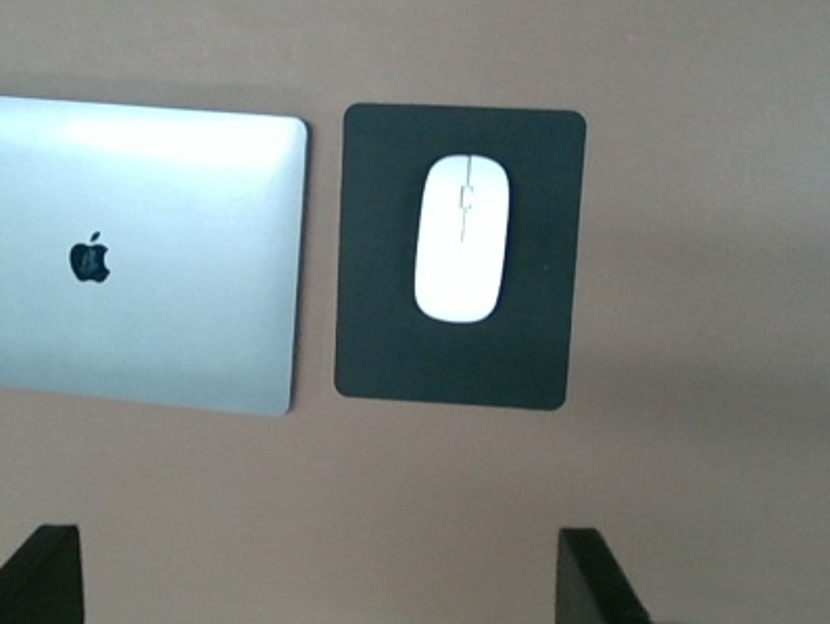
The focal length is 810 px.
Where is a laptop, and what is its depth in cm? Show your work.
Pixel: (92, 249)
Opposite edges: (80, 392), (101, 105)
Size in the image = sqrt((101 - 80)^2 + (392 - 105)^2) = 288 px
True size ≈ 20.9 cm
Distance = focal length * true size / size in the image = 810 * 20.9 / 288 = 58.8 cm
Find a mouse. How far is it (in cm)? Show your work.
Pixel: (468, 190)
Opposite edges: (453, 323), (470, 154)
Size in the image = sqrt((470 - 453)^2 + (323 - 154)^2) = 170 px
True size ≈ 11.4 cm
Distance = focal length * true size / size in the image = 810 * 11.4 / 170 = 54.3 cm
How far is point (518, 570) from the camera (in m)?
0.591
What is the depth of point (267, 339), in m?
0.575
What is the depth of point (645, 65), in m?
0.536
